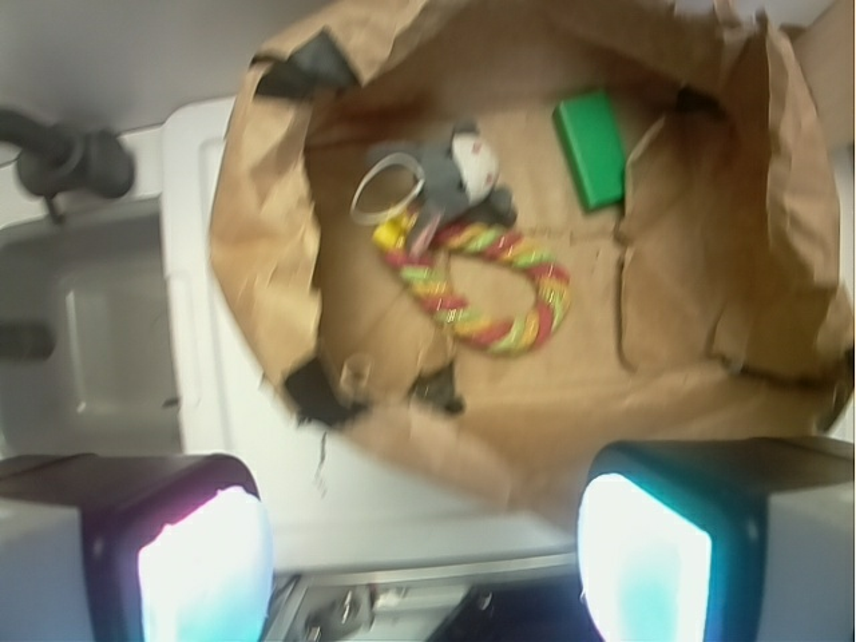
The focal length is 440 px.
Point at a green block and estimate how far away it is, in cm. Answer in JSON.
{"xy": [586, 127], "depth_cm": 24.1}
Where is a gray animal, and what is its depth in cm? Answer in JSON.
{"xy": [462, 167], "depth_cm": 20.8}
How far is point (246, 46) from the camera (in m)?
0.236
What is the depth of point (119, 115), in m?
0.266
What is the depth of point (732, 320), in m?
0.236
